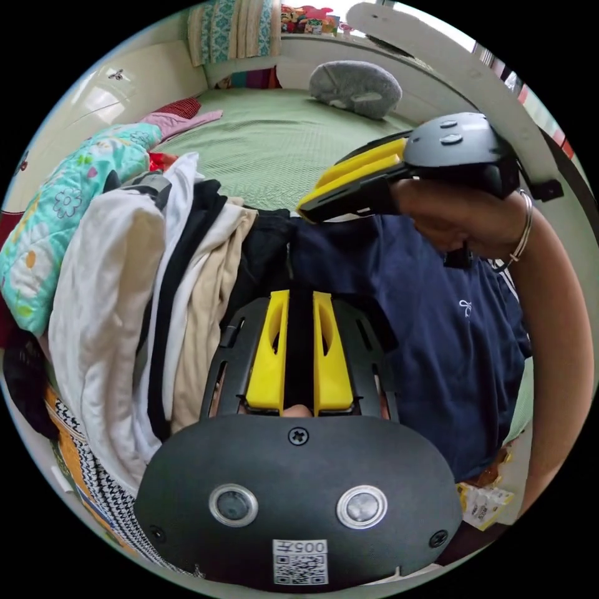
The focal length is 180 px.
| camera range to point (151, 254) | 8.4 centimeters. |
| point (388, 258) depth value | 28.0 centimeters. |
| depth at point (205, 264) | 17.4 centimeters. |
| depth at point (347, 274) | 26.6 centimeters. |
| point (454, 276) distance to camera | 30.3 centimeters. |
